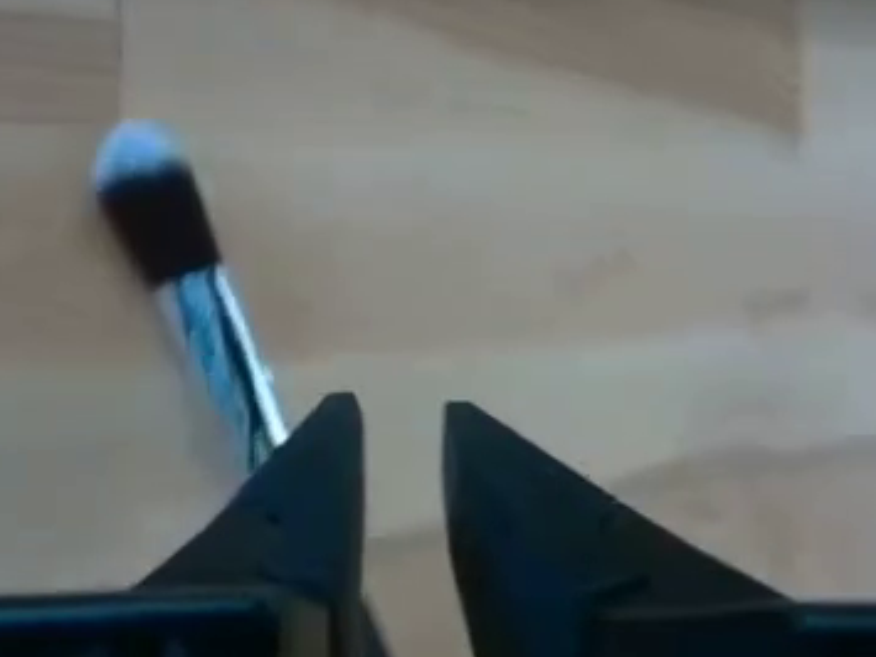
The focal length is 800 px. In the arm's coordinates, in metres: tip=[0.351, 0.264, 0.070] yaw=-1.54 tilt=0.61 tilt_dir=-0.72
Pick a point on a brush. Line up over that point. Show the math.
Brush: at (144, 179)
Going straight down, the gripper lands at: (279, 412)
Gap right in the picture ≈ -0.028 m
Gap up in the picture ≈ 0.042 m
Picture right, in the arm's axes = (cos(yaw), sin(yaw)) = (cos(-1.54), sin(-1.54)) = (0.031, -1.000)
Picture up, in the arm's axes = (-sin(yaw), cos(yaw)) = (1.000, 0.031)
Move = gap right × picture right + gap up × picture up = -0.028 × (0.031, -1.000) + 0.042 × (1.000, 0.031) = (0.041, 0.029) m
Target = tip + move = (0.351, 0.264) + (0.041, 0.029) = (0.392, 0.293) m
Length of the move = √(0.041² + 0.029²) = 0.050 m
Lined up already (within 0.02 m)? 0.050 ≥ 0.02, so no
